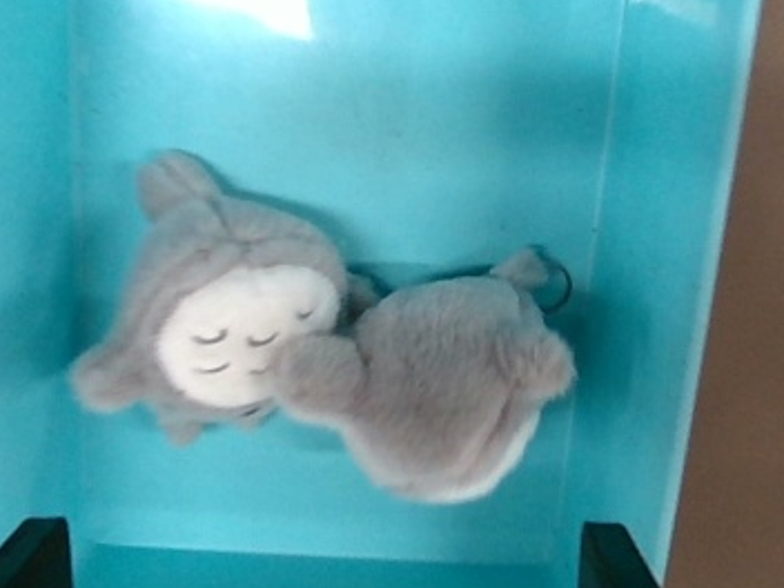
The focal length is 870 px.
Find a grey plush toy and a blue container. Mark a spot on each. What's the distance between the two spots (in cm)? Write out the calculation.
Grey plush toy: at (444, 375), depth: about 29.9 cm
Blue container: at (439, 7), depth: about 34.4 cm
Gap in the image plane: about 14.0 cm
Depth gap = 34.4 - 29.9 = 4.5 cm
Total distance = sqrt(gap in the image plane^2 + depth gap^2) = sqrt(14.0^2 + 4.5^2) = 14.7 cm
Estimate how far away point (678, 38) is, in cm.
29.8
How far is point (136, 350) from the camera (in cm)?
30.4
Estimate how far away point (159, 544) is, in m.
0.402
